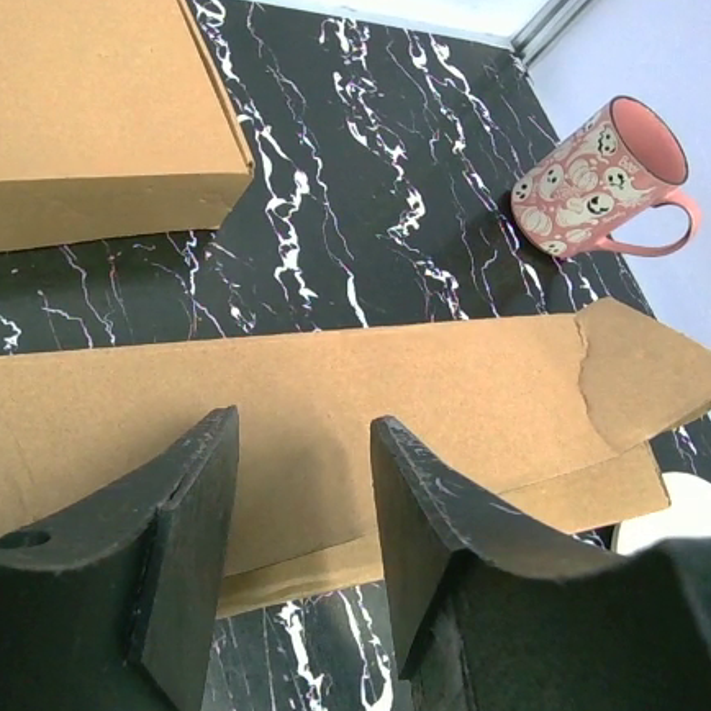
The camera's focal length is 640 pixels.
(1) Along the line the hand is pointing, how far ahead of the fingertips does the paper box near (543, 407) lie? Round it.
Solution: 4 cm.
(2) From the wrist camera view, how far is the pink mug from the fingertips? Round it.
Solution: 44 cm.
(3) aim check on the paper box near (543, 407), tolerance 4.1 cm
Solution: No.
